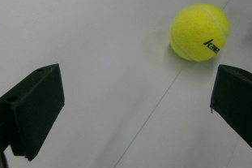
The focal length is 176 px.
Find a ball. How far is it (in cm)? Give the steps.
Location: (199, 31)
Edges: (172, 23), (225, 40)
Span in pixels = sqrt((225 - 172)^2 + (40 - 23)^2) = 56 px
True span: about 6.1 cm
Distance from the camera = focal length * true span / span in pixels = 176 * 6.1 / 56 = 19.2 cm
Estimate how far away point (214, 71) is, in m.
0.228
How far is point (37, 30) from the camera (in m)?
0.243
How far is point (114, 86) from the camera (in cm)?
20.8
